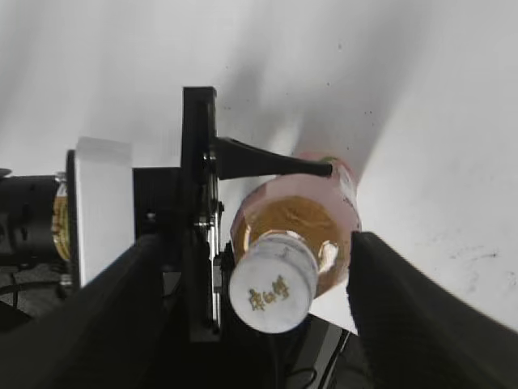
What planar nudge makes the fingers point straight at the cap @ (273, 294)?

right by 0.5 cm and down by 1.7 cm

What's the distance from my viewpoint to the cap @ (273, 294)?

around 13.3 cm

